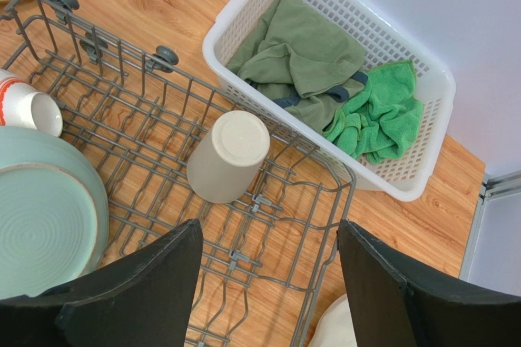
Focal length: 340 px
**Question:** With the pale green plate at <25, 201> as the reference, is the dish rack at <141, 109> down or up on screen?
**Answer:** up

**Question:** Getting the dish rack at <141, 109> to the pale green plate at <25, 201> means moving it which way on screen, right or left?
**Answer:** left

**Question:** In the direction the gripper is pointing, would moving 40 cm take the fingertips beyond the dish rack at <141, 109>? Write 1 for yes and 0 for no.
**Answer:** 1

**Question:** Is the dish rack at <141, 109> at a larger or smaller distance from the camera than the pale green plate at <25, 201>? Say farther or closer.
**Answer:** farther

